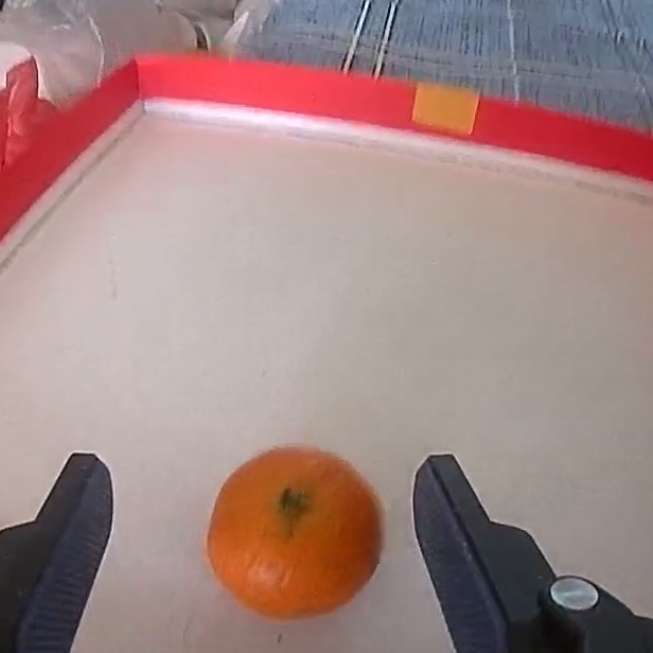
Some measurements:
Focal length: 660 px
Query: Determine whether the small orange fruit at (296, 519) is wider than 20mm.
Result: Yes.
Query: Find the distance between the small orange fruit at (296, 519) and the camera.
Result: Approx. 0.112m.
